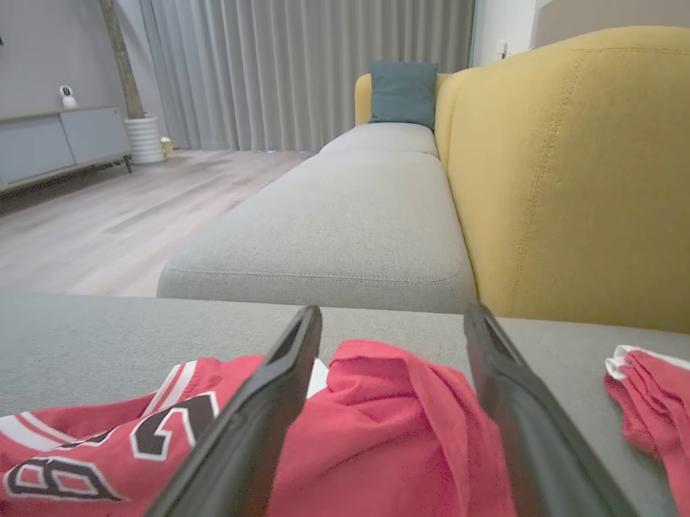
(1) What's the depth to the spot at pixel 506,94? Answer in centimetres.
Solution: Approx. 56.6 cm.
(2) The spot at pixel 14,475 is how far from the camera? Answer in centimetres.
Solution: Approx. 19.3 cm.
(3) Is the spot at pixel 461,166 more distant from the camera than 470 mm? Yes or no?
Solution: Yes.
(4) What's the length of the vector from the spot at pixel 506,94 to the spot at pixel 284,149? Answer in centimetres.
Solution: Approx. 354.4 cm.
